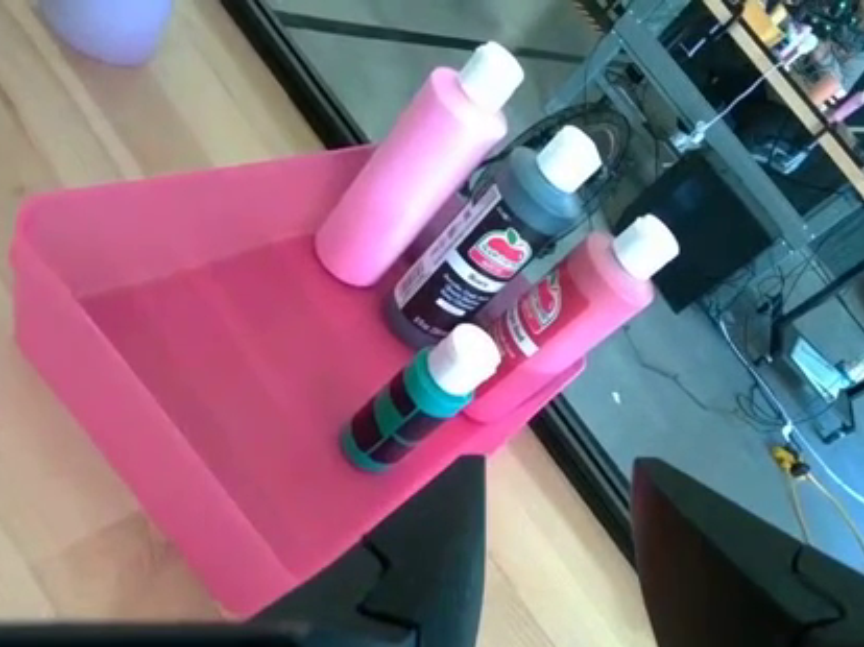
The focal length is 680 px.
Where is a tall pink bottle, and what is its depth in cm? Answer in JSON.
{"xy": [451, 126], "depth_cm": 34.6}
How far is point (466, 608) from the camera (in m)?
0.085
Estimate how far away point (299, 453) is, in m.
0.339
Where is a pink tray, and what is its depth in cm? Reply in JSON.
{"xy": [209, 353], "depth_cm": 33.7}
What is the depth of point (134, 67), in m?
0.410
